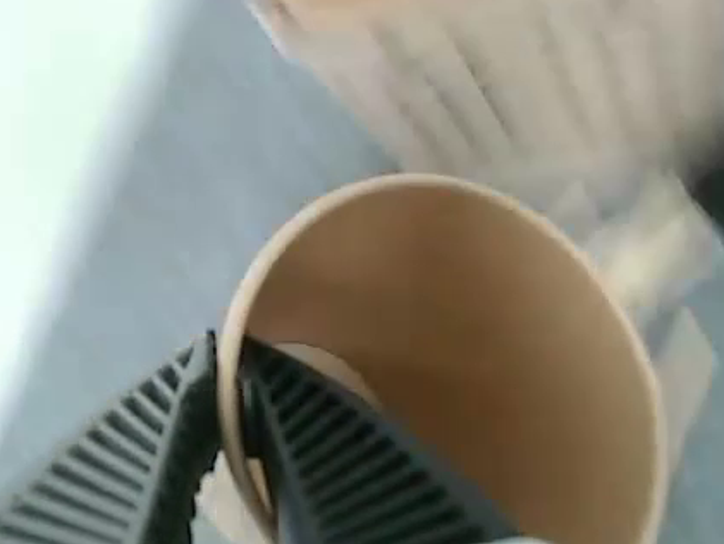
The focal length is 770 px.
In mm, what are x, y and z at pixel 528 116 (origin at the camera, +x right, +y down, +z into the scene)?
(67, -63, 319)

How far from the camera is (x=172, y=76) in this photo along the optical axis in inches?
19.22

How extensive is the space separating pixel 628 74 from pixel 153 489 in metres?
0.255

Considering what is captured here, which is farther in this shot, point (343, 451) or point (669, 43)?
point (669, 43)

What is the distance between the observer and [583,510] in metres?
0.149

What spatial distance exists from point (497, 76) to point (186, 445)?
0.220 m

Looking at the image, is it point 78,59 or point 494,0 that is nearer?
point 494,0

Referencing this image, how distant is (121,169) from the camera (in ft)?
1.595

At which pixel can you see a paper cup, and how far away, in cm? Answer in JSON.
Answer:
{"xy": [490, 346], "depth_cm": 17.1}

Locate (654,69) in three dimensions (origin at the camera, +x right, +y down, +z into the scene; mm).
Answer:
(106, -74, 291)

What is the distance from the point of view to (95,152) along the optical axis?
49.7 cm

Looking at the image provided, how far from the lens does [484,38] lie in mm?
264

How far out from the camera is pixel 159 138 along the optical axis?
1.573ft

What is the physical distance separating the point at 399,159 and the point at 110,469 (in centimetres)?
27.1

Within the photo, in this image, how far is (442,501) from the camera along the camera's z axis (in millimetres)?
92

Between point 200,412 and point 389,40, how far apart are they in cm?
18.1

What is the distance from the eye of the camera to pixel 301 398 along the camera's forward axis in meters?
0.112

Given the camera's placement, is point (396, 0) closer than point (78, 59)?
Yes
